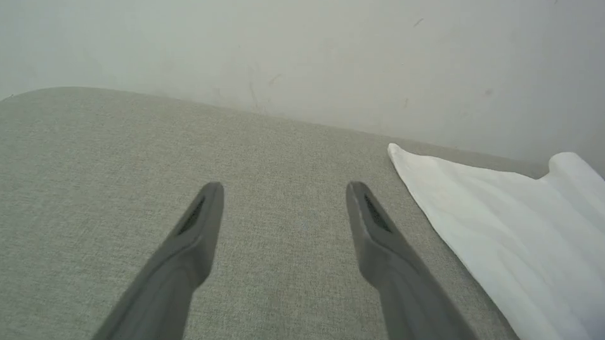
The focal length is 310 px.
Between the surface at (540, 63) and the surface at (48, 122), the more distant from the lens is the surface at (540, 63).
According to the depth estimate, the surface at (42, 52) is fifty-one centimetres from the camera.
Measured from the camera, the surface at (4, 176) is twenty-three centimetres away.
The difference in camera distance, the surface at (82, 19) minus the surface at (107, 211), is twenty-five centimetres.
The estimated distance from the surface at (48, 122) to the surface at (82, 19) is twenty-seven centimetres.
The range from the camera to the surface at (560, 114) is fifty-two centimetres.
